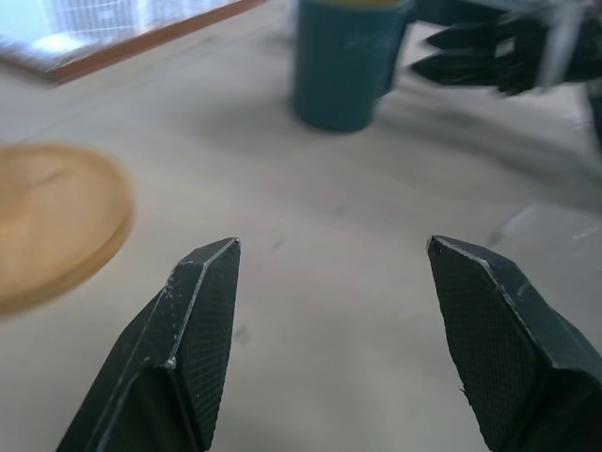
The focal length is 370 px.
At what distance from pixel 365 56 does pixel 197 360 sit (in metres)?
0.24

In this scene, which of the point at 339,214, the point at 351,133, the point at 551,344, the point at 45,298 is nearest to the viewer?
the point at 551,344

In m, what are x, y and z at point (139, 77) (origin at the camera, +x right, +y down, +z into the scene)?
(-0.151, -0.140, 0.346)

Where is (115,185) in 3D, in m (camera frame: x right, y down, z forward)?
(-0.102, -0.023, 0.204)

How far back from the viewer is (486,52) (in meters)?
0.28

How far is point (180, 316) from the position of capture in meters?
0.06

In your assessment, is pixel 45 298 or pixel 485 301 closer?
pixel 485 301

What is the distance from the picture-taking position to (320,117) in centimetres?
28.5

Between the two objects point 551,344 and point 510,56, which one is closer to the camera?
point 551,344

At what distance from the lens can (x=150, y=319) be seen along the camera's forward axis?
0.07 m

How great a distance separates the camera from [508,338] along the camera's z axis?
6.5 cm

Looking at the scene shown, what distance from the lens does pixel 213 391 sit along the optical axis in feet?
0.24

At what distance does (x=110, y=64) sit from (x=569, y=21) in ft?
1.27

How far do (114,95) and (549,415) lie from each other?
353 mm

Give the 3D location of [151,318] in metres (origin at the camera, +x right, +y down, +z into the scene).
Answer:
(-0.026, 0.016, 0.065)

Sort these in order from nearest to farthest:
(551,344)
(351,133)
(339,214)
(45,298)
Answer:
(551,344)
(45,298)
(339,214)
(351,133)

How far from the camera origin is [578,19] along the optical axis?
250 millimetres

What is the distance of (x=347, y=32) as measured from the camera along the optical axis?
0.24 meters

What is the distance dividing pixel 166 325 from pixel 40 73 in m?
0.37

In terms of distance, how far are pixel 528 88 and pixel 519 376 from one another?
0.924 ft

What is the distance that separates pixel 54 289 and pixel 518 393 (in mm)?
176

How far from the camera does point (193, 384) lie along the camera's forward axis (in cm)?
6.4

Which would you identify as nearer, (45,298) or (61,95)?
(45,298)
